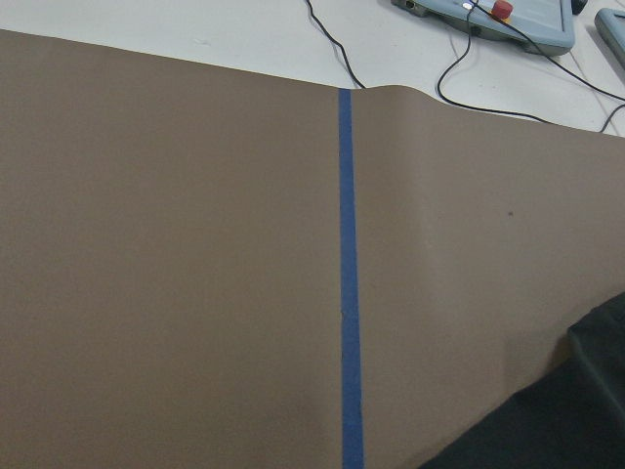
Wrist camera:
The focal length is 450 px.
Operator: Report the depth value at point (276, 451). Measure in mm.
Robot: 205
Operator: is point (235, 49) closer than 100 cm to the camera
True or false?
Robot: True
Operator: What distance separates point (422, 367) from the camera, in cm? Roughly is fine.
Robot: 24
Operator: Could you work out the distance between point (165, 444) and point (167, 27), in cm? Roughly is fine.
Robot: 53
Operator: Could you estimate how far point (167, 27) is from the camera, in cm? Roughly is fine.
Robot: 57
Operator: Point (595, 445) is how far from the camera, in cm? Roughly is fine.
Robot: 23
